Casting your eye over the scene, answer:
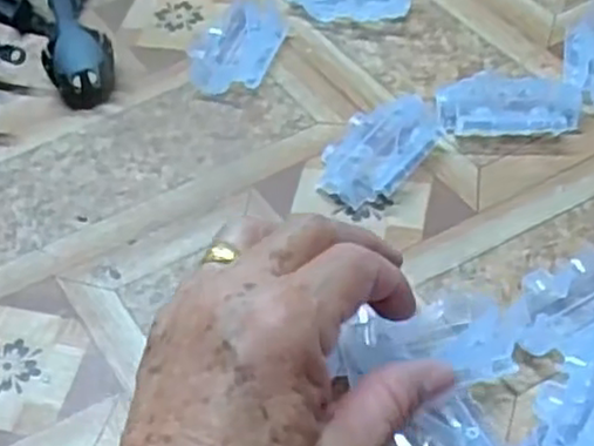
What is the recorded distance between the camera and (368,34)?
18.50 inches

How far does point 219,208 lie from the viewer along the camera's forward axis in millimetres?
398

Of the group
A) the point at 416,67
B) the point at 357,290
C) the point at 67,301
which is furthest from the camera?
the point at 416,67

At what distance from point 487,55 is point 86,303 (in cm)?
25.0

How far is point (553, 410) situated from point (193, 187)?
7.76 inches

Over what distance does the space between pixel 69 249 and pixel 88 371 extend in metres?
0.067

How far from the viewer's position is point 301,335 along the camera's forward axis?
240 millimetres

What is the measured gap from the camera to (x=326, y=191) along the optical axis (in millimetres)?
399

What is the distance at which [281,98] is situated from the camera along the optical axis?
44.1 cm

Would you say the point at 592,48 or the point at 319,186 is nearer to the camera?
the point at 319,186

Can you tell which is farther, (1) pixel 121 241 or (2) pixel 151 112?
(2) pixel 151 112

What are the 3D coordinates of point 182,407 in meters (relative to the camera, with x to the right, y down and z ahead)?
(-0.034, 0.055, 0.241)

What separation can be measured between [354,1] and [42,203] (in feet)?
0.686

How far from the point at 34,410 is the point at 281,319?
152mm

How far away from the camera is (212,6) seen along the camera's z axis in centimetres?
49.1

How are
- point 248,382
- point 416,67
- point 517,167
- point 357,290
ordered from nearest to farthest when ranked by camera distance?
point 248,382 → point 357,290 → point 517,167 → point 416,67

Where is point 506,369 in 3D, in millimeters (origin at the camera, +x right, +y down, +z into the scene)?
(82, 57, 326)

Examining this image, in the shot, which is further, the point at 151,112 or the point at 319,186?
the point at 151,112

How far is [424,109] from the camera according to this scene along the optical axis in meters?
0.417

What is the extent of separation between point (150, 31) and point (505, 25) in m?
0.200

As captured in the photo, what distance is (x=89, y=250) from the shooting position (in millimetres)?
385

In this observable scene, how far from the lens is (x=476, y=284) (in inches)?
14.39

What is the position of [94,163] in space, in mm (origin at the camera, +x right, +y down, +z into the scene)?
(-104, -30, 420)
